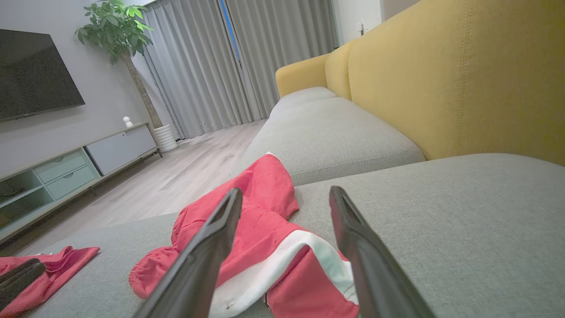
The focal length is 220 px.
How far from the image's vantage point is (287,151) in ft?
2.164

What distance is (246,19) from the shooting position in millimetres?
3116

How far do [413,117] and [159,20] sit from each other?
4.042 m

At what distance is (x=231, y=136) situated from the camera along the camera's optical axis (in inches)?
119.93

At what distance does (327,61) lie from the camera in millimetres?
2210

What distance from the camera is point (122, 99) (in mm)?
2859

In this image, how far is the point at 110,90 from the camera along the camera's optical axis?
2694mm

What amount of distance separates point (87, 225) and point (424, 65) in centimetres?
210.8

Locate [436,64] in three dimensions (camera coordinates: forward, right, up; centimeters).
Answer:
(47.0, 34.1, 25.0)

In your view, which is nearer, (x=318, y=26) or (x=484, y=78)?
(x=484, y=78)

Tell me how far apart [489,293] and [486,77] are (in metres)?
0.439

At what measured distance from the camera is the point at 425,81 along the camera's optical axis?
52.0 centimetres

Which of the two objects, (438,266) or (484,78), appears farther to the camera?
(484,78)

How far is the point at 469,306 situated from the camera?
161 mm

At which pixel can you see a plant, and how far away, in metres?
(115,21), 2.470 metres

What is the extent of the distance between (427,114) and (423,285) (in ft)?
1.615

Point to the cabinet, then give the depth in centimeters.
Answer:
[66, 172], 176.7 centimeters

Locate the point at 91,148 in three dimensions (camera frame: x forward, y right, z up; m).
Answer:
(1.983, -1.785, 0.267)

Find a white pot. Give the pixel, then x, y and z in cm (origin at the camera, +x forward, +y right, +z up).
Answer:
[166, 138], at (312.9, -167.2, 56.6)

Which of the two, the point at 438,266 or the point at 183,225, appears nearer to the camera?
the point at 438,266
